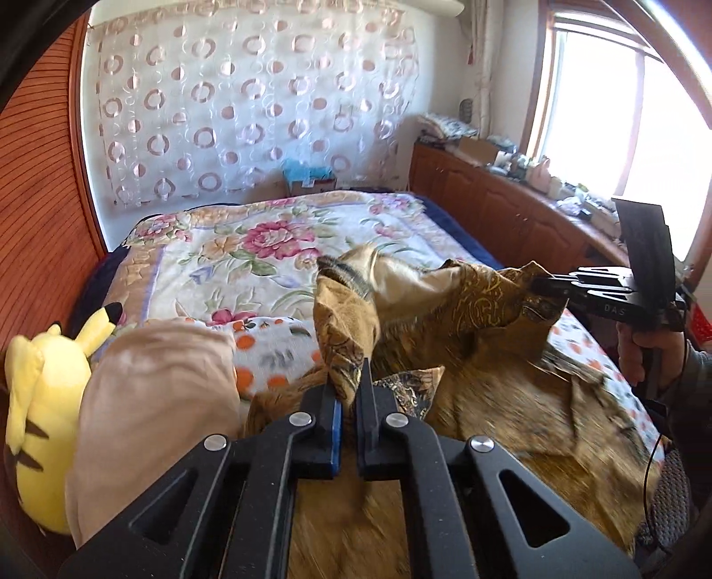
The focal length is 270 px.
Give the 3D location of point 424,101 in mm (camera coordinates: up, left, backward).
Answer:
(1555, -589, -1684)

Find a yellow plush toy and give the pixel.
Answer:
(40, 401)

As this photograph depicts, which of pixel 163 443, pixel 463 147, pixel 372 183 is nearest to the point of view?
pixel 163 443

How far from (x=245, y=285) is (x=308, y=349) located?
0.534m

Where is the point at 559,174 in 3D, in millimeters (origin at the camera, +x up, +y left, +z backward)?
(812, -1357, -1251)

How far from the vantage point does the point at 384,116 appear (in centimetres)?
166.0

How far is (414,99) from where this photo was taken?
1644mm

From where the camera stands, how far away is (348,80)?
142.1cm

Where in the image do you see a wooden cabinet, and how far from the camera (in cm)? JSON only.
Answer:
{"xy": [511, 200], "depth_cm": 130.2}

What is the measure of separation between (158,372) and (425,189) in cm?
213.3

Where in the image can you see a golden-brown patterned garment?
[445, 311]

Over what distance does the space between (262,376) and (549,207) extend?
4.953 feet

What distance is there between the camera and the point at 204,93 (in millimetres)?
1146

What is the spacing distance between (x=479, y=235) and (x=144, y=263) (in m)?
1.751

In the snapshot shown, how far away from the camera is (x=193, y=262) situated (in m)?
0.783

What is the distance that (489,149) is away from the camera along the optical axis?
1415 mm

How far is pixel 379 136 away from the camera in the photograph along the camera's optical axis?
1.760 metres

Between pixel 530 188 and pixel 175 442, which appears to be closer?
pixel 175 442

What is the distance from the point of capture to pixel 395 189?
211.4 centimetres

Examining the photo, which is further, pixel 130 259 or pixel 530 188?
pixel 530 188
